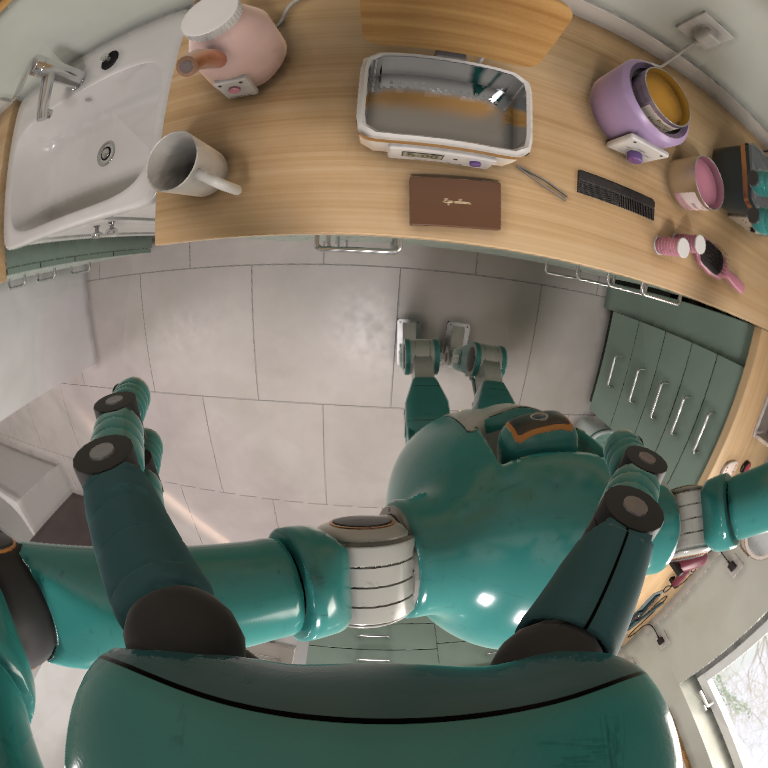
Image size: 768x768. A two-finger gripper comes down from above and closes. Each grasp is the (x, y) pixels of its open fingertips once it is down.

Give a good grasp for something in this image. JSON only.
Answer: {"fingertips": [[670, 231], [671, 261]]}

